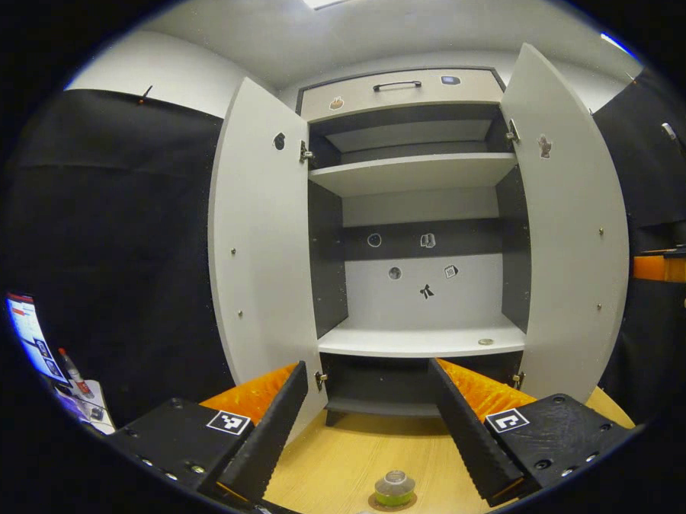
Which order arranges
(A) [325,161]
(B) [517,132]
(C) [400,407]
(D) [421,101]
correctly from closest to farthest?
(B) [517,132] → (D) [421,101] → (C) [400,407] → (A) [325,161]

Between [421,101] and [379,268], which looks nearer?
[421,101]

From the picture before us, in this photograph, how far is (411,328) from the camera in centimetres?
58.1

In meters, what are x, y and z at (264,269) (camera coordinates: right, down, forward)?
(-0.122, 0.023, 0.367)

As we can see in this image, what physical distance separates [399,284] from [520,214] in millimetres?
397

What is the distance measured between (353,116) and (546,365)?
68.0 centimetres

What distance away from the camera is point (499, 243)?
588mm

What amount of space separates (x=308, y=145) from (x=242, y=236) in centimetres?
31.8

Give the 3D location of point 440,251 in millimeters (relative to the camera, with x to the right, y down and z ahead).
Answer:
(275, -17, 646)

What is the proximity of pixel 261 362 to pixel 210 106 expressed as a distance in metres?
1.56

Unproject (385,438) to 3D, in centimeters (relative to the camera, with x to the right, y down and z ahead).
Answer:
(9.3, 53.9, 46.1)

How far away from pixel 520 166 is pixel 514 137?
0.07 m

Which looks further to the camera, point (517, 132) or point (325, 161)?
point (325, 161)

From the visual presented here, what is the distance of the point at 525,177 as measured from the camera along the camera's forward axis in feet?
1.09

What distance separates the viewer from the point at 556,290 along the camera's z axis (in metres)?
0.25

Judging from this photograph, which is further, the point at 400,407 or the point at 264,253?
the point at 400,407

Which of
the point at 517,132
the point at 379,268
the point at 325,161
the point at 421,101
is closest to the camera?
the point at 517,132

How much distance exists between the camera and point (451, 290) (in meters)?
0.64

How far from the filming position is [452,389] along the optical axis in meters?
0.10

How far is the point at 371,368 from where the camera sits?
682 millimetres

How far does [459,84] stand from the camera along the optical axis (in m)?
0.36

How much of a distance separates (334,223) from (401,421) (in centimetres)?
67.4

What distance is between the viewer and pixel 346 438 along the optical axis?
476 mm
